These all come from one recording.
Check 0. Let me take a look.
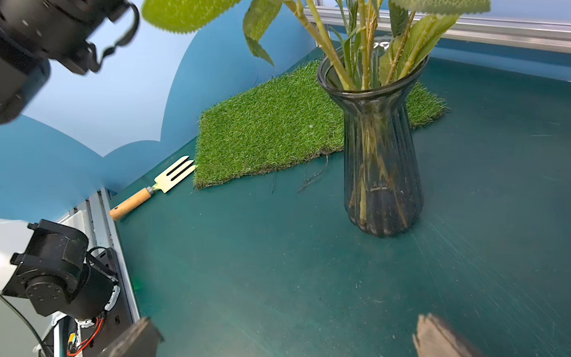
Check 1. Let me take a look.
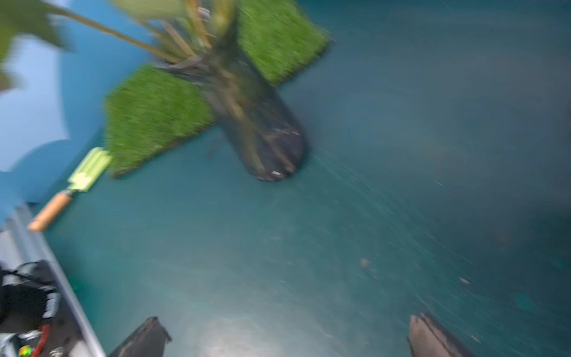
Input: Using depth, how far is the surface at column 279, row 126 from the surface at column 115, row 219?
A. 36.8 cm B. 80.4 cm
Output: A
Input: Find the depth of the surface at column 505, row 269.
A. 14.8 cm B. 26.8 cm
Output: B
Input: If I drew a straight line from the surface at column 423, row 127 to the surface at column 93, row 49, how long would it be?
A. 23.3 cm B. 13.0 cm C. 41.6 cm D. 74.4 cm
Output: D
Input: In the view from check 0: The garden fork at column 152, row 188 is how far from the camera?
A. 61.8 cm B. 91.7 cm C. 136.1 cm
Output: A
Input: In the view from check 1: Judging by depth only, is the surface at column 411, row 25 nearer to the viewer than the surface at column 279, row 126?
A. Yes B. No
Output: B
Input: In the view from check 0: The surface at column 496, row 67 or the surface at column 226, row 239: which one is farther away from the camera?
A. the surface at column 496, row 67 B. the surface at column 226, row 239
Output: A
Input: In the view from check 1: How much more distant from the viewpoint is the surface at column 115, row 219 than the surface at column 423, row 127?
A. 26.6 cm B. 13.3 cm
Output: B
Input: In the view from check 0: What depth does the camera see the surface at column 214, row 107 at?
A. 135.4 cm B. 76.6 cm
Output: B
